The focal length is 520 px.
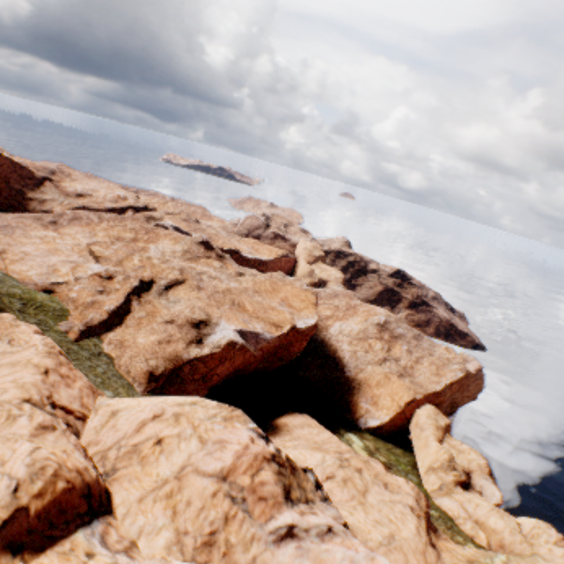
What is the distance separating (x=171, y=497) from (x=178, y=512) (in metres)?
0.72

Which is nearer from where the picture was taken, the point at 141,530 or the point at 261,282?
the point at 141,530

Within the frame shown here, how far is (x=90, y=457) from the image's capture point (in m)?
23.9

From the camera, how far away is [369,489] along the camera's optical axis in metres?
35.3

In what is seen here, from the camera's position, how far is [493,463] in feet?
199

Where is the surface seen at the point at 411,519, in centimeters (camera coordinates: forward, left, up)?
(3345, -801, -1496)

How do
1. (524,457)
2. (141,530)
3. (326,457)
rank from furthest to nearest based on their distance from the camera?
(524,457) → (326,457) → (141,530)

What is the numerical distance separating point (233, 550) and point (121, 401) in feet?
36.4

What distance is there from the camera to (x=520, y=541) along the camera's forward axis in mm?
41893

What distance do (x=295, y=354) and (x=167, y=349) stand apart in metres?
21.4

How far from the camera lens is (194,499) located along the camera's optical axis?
2330 centimetres

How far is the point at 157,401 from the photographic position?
2852cm

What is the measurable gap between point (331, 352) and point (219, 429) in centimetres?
4169

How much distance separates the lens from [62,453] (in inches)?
855

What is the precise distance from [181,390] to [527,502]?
3874cm

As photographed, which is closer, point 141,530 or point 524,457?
point 141,530

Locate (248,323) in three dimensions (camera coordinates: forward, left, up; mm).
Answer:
(47005, 3171, -3827)

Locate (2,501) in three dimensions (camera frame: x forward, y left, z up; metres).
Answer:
(18.30, 10.17, -7.97)

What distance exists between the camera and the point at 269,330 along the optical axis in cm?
5007

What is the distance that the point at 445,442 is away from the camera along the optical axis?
53.7m

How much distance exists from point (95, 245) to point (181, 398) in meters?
35.8

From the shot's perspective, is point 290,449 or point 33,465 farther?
point 290,449

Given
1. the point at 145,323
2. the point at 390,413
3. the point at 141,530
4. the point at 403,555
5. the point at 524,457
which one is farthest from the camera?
the point at 524,457
